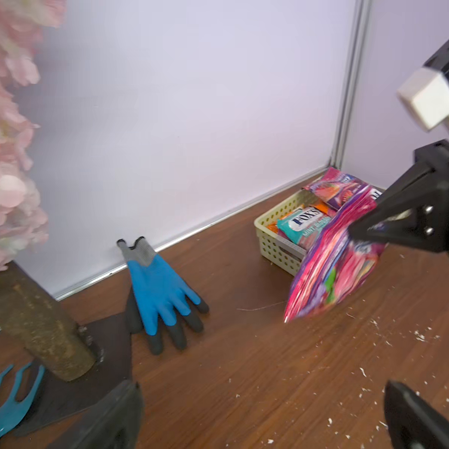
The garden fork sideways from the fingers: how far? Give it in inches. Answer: left: 13.4
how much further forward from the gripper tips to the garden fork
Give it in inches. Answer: 5.3
